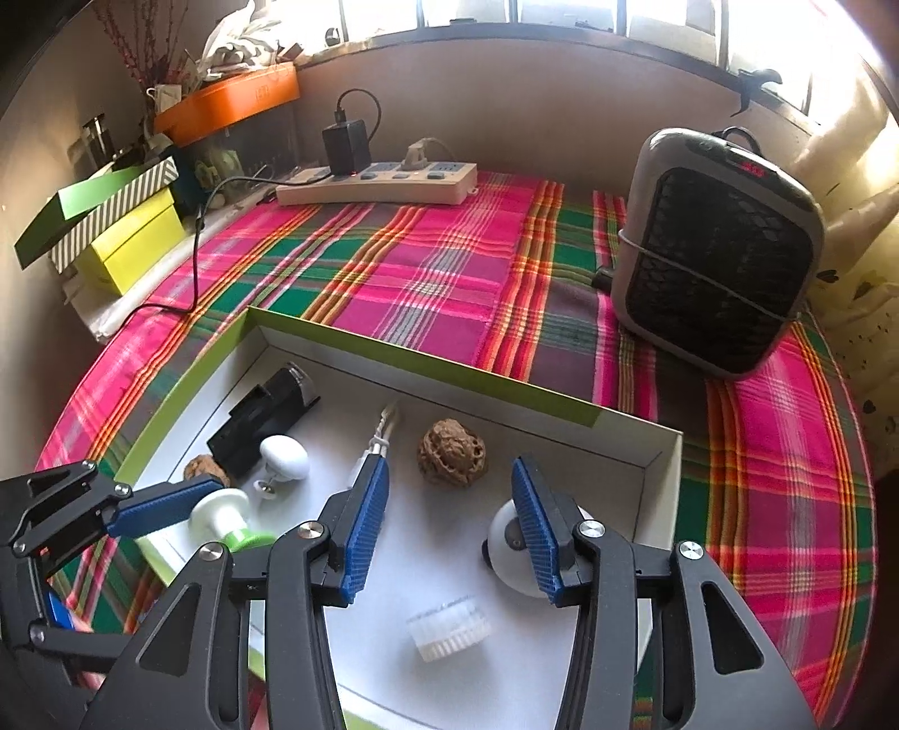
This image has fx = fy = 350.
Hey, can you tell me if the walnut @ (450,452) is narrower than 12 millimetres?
No
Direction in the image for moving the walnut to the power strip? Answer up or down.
Up
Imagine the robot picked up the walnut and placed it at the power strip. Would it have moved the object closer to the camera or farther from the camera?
Farther
